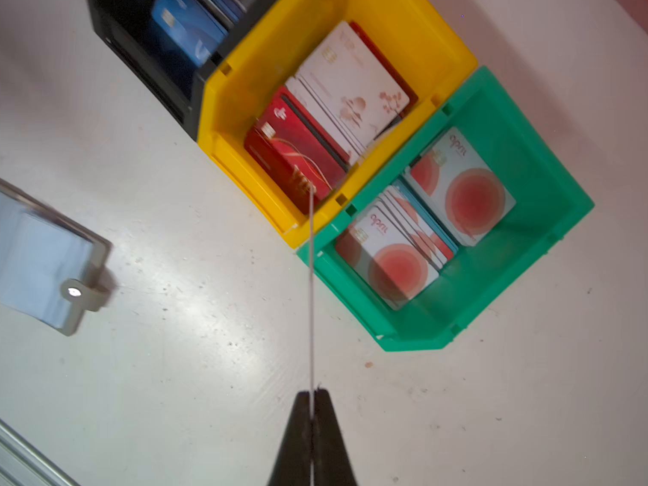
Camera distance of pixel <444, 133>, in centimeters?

Approximately 25.1 cm

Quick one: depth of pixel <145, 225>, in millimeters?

Approximately 281 mm

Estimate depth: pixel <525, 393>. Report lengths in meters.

Approximately 0.304 m

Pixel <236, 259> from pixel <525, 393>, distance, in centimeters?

Approximately 32.5 cm

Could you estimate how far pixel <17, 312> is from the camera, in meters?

Approximately 0.291 m

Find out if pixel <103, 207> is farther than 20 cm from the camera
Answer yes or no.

Yes

